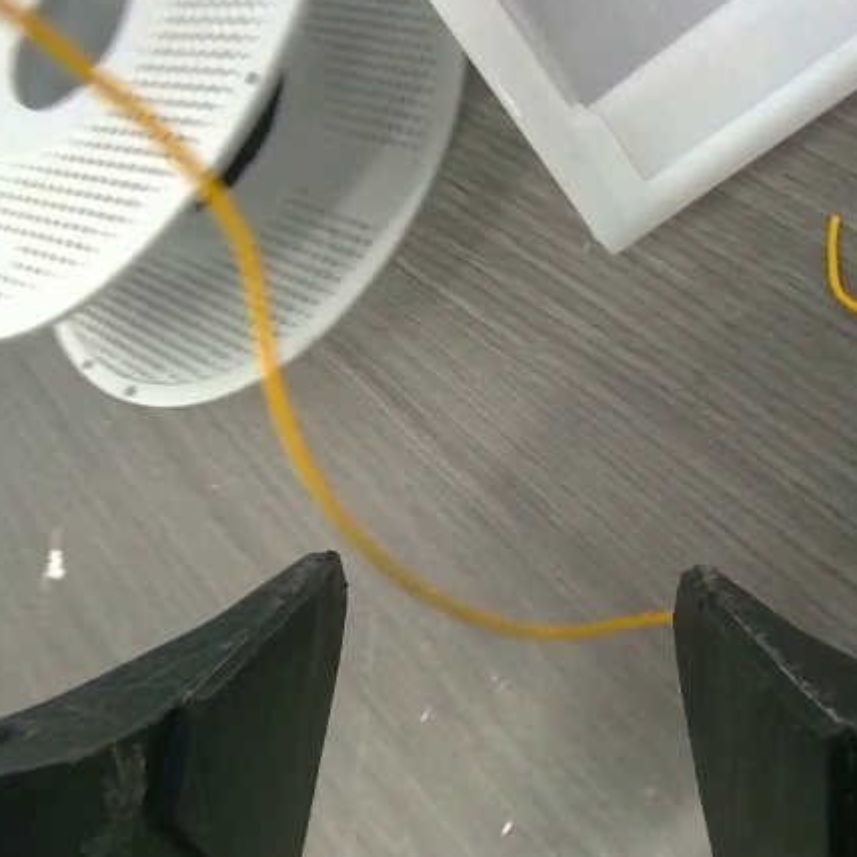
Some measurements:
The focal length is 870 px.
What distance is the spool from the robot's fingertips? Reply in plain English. The distance separating the spool from the fingertips is 6.8in.
